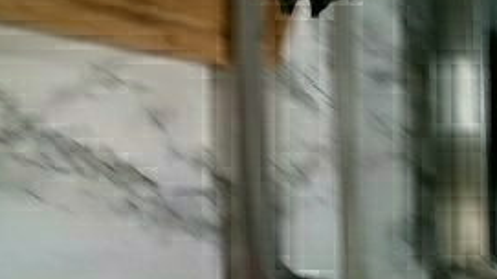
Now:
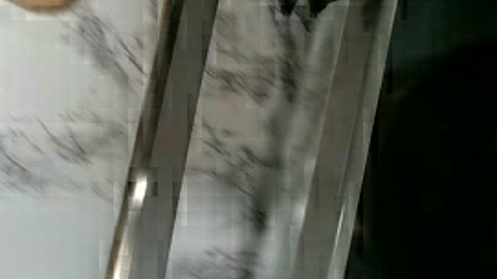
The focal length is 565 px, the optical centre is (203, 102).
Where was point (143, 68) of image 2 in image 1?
[326, 93]
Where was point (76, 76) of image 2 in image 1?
[283, 114]
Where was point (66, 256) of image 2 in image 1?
[316, 262]
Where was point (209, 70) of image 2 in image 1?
[362, 72]
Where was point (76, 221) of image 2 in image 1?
[314, 232]
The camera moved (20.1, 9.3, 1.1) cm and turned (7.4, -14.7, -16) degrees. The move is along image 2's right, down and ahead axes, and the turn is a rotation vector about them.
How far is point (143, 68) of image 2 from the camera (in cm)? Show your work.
In image 1: (326, 93)
Lens distortion: small
Without the rotation = (326, 93) rotated by (-7.4, 14.7, 16) degrees = (478, 228)
Shift in x = 478 - 143 = 335 px
Pixels from centre = 478 - 203 = 275 px
Depth = (focal length * move right - pixels from centre * move ahead) / shift = (565 * 20.1 - 275 * 1.1) / 335 = (11356.5 - 302.5) / 335 = 11054 / 335 = 33.0 cm
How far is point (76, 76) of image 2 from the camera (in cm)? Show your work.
In image 1: (283, 114)
Lens distortion: small
Without the rotation = (283, 114) rotated by (-7.4, 14.7, 16) degrees = (423, 236)
Shift in x = 423 - 76 = 347 px
Pixels from centre = 423 - 203 = 220 px
Depth = (focal length * move right - pixels from centre * move ahead) / shift = (565 * 20.1 - 220 * 1.1) / 347 = (11356.5 - 242) / 347 = 11114.5 / 347 = 32.0 cm
